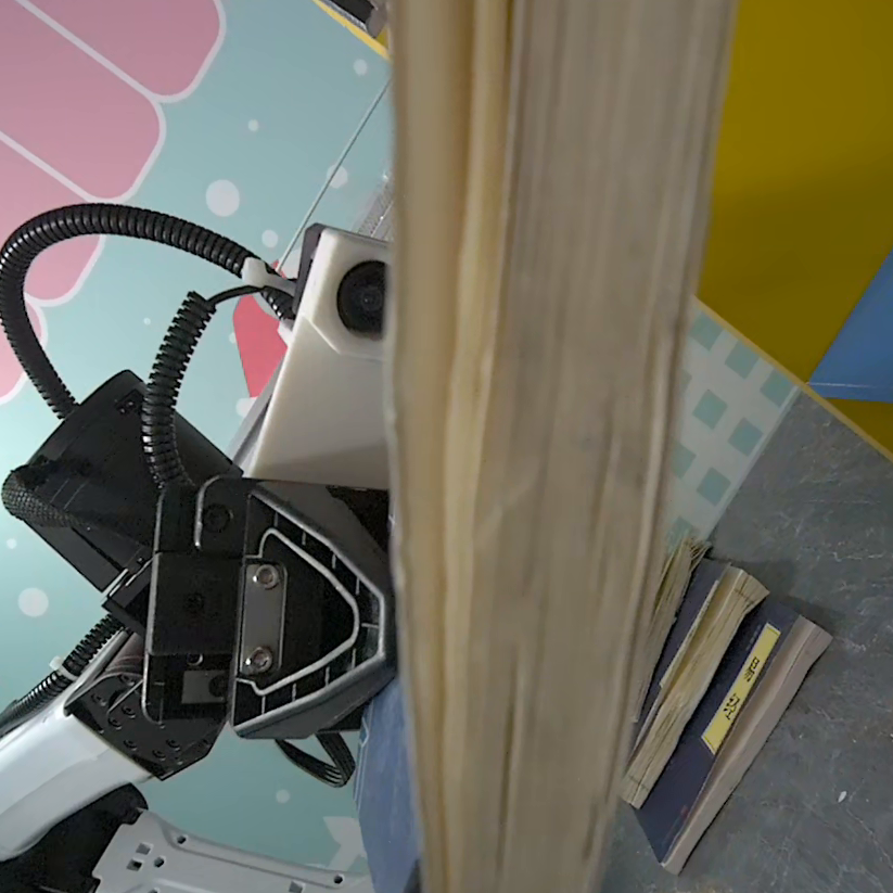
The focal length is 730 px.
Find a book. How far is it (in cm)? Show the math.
Location: (780, 642)
Edge pixels: (650, 844), (798, 615)
Apparent size = √((798 - 650)² + (844 - 615)²) = 273 px
Real size ≈ 18.3 cm
Distance from the camera = focal length · real size / apparent size = 730 · 18.3 / 273 = 48.9 cm
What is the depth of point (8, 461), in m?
0.70
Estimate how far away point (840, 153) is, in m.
0.37
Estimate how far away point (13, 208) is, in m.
0.67
